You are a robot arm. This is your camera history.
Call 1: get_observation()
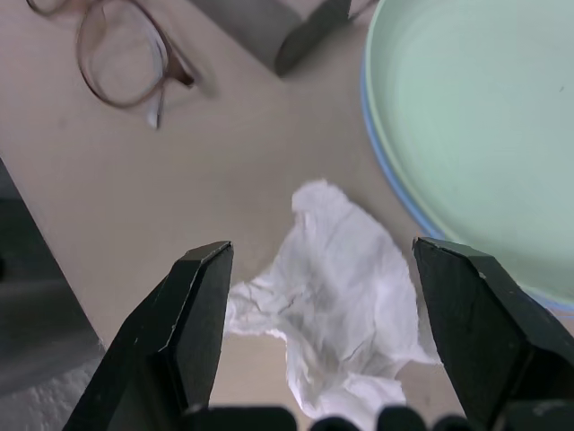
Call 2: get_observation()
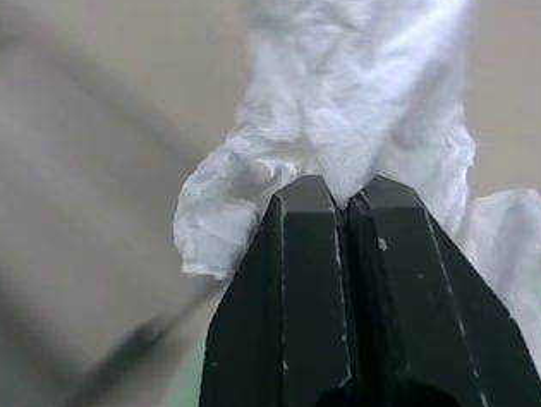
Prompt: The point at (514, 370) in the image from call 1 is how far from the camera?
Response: 6.3 centimeters

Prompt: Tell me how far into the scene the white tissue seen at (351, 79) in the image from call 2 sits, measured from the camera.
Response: 10.1 centimeters

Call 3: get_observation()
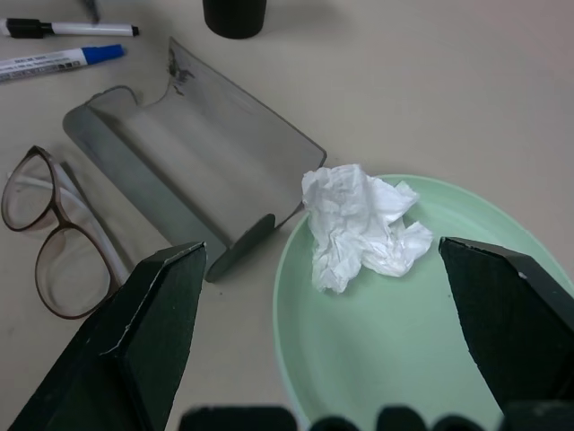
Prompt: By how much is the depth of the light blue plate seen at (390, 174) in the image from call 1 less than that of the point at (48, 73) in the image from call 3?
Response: 7.4 centimeters

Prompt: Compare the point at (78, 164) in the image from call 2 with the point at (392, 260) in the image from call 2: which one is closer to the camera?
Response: the point at (392, 260) in the image from call 2

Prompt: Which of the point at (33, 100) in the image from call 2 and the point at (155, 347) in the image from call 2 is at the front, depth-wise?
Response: the point at (155, 347) in the image from call 2

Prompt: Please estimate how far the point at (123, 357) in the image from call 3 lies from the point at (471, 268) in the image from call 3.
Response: 7.3 centimeters

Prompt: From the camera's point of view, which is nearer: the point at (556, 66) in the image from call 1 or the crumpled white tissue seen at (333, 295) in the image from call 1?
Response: the crumpled white tissue seen at (333, 295) in the image from call 1

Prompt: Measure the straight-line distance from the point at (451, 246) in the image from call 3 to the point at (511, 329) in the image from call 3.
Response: 2.5 centimeters

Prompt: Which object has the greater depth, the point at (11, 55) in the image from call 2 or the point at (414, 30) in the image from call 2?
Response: the point at (11, 55) in the image from call 2

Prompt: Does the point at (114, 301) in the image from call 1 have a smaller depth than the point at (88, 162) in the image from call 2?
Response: yes

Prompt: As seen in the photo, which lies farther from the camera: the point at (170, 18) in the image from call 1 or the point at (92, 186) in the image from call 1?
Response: the point at (170, 18) in the image from call 1

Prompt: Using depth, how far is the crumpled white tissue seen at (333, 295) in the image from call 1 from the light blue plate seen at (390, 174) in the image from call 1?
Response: 5.9 centimeters

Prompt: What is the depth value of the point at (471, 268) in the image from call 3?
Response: 7.9 centimeters

